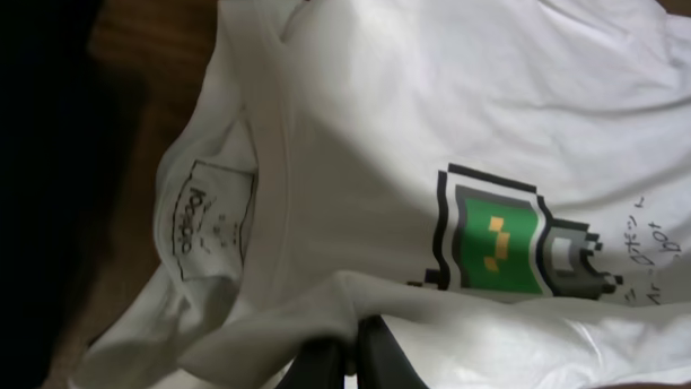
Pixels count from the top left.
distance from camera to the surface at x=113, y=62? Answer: 170 mm.
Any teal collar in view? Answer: No.
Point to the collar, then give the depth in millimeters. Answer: x=269, y=172, 183 mm
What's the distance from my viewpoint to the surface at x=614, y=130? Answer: 275 mm.
